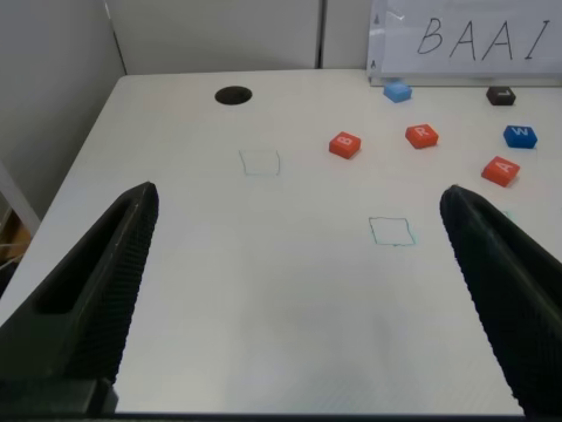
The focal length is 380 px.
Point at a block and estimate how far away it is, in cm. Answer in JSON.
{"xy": [420, 135], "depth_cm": 48.1}
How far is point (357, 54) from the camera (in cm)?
63.0
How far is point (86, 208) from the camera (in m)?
0.428
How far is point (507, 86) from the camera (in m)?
0.590
